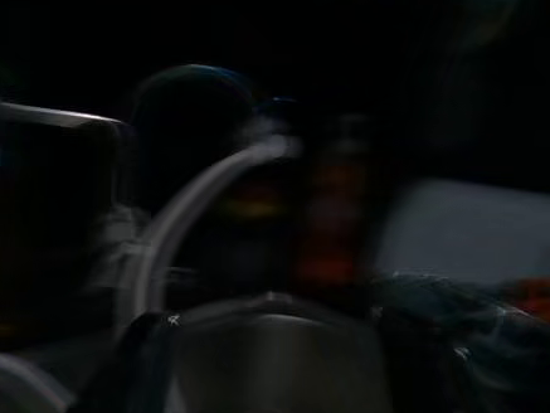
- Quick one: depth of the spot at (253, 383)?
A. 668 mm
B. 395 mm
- A
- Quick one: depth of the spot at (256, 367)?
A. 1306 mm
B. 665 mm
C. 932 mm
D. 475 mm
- B
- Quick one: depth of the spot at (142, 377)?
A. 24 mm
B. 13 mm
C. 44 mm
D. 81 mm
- D
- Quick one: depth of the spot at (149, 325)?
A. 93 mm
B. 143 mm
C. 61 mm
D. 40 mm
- A
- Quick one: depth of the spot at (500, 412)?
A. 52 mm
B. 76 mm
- B
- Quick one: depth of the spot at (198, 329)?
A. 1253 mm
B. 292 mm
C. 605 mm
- C
